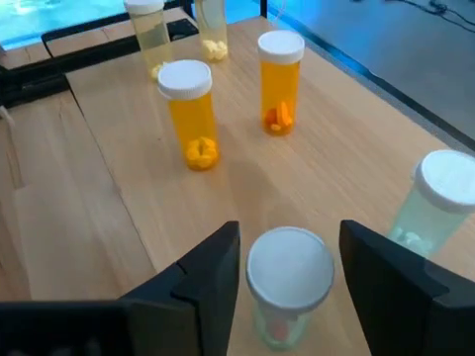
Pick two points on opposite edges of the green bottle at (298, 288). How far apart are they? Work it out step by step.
Real span ≈ 2.3 cm
Endpoints: (249, 288), (331, 288)
Span in the image = 331 − 249 = 82 px
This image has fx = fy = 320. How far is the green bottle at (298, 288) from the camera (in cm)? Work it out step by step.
Depth = focal length × real span / span in the image = 320 × 2.3 / 82 = 9.0 cm
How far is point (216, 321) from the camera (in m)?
0.071
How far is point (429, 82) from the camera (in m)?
1.929
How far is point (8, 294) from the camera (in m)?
0.293
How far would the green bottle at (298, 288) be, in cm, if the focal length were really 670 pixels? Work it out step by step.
Depth = focal length × real span / span in the image = 670 × 2.3 / 82 = 18.8 cm
